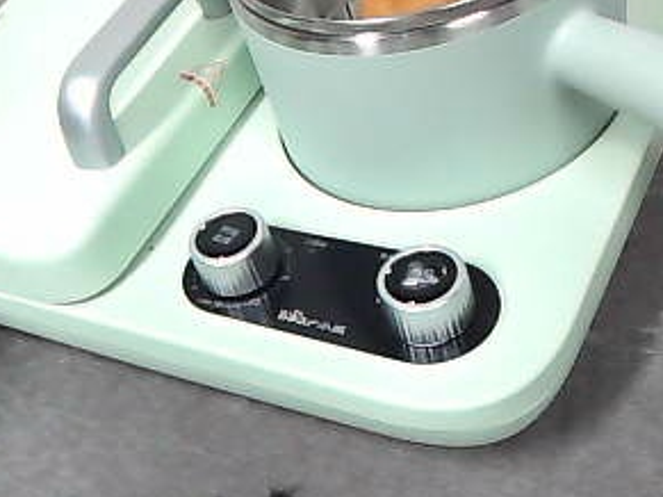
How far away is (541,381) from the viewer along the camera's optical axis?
14.14 inches

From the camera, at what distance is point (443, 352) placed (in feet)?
1.213

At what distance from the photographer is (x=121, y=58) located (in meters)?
0.433

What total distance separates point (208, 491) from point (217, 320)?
7.2 cm

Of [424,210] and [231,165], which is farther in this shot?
[231,165]

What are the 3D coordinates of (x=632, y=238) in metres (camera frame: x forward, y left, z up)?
(0.460, -0.130, 0.004)

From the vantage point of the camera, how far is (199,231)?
417mm

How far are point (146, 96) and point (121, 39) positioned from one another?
0.093 ft

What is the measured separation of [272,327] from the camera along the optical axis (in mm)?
399

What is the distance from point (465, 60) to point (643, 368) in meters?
0.142

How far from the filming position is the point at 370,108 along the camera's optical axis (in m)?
0.386

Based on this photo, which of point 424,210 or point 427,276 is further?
point 424,210

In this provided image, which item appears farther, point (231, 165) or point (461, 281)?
point (231, 165)

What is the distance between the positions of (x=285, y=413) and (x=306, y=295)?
61 millimetres

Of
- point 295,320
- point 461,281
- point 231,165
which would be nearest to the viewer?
point 461,281

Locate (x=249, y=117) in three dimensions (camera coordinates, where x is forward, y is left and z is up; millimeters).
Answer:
(490, 39, 63)

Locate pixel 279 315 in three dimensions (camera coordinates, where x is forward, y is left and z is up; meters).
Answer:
(0.401, 0.020, -0.026)

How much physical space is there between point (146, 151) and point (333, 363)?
13.3 centimetres

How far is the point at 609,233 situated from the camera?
392 millimetres

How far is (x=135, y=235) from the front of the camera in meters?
0.437

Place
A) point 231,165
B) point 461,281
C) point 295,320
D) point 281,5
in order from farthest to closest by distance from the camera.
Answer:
point 231,165 > point 281,5 > point 295,320 > point 461,281

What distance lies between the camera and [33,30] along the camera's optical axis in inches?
21.15

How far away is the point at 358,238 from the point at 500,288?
0.065 metres
